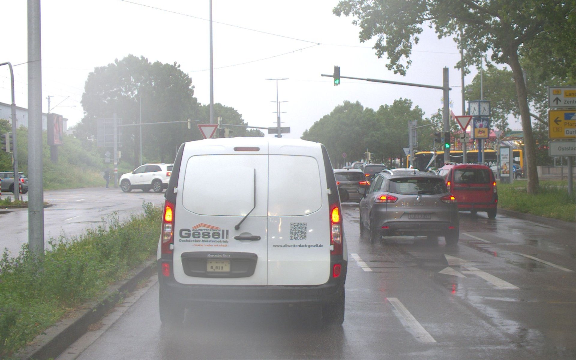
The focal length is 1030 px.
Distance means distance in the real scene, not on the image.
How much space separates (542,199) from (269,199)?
25.7 meters

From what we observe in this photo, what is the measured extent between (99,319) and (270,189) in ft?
6.91

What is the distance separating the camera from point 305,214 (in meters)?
8.87

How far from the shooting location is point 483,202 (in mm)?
29989

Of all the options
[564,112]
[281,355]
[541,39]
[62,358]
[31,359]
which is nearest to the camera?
[31,359]

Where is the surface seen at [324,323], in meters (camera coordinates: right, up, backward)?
(0.34, -1.29, -9.07)

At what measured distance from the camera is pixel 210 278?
349 inches

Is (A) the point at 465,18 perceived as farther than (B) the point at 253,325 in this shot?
Yes

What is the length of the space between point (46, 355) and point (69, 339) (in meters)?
0.74

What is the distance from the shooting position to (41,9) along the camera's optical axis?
442 inches

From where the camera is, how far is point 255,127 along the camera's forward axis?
29.1 feet

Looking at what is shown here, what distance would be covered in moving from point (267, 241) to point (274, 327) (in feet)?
2.64

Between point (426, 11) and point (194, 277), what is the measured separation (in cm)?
3033

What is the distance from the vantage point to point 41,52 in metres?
11.2

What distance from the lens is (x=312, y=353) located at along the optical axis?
28.1 ft

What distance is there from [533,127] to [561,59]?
12.5 ft

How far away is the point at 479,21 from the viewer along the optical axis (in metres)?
40.1

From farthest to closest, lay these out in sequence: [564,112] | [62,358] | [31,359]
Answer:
[564,112]
[62,358]
[31,359]

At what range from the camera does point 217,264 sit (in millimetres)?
8872

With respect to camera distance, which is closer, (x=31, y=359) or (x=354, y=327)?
(x=31, y=359)

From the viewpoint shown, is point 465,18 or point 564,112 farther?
point 465,18

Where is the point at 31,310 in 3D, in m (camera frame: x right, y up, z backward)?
(-1.96, -1.02, -7.88)

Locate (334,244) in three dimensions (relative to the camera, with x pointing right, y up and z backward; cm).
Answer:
(42, -58, -891)
